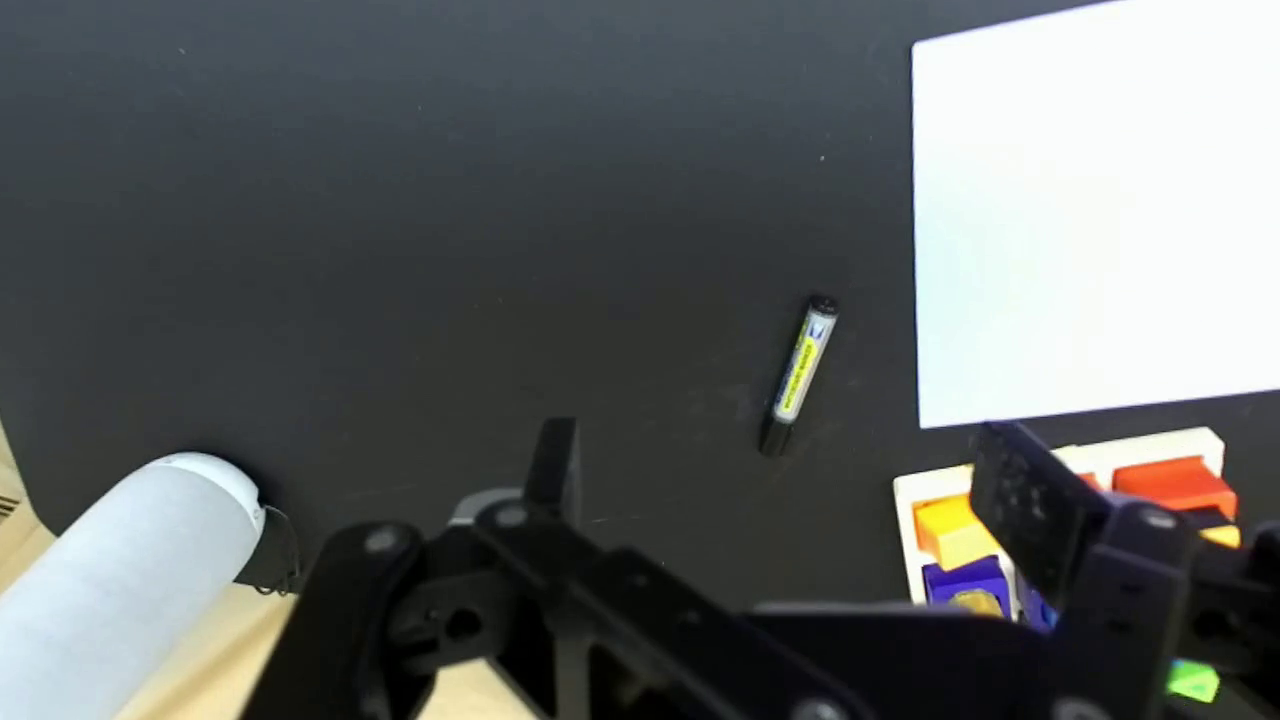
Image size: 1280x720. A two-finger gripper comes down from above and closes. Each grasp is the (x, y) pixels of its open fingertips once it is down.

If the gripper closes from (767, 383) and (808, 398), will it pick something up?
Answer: Yes

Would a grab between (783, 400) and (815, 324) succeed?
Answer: No

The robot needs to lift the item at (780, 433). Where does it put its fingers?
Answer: [[765, 376], [818, 386]]

